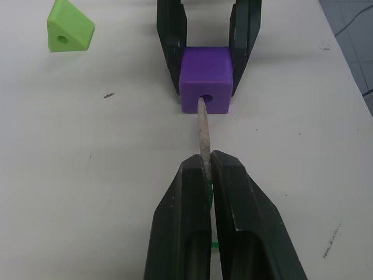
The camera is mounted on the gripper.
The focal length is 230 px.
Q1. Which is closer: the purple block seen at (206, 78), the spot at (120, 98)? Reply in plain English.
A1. Between the purple block seen at (206, 78) and the spot at (120, 98), the one closer to the camera is the purple block seen at (206, 78).

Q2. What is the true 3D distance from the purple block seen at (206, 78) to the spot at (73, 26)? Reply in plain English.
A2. The distance separating the purple block seen at (206, 78) and the spot at (73, 26) is roughly 11.9 centimeters.

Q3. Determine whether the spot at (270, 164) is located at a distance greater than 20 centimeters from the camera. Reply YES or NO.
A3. NO

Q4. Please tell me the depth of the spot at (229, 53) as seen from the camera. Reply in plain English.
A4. Measured from the camera, the spot at (229, 53) is 12.9 centimeters away.

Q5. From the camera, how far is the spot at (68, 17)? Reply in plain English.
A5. In camera coordinates, the spot at (68, 17) has a depth of 16.6 centimeters.

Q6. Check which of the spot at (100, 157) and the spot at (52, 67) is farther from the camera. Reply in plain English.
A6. Given the spot at (100, 157) and the spot at (52, 67), the farther one from the lens is the spot at (52, 67).

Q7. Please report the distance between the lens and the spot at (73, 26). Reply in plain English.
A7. In camera coordinates, the spot at (73, 26) has a depth of 16.9 centimeters.

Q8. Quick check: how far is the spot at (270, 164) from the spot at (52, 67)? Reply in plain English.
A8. Measured point to point, the spot at (270, 164) and the spot at (52, 67) are 17.2 centimeters apart.

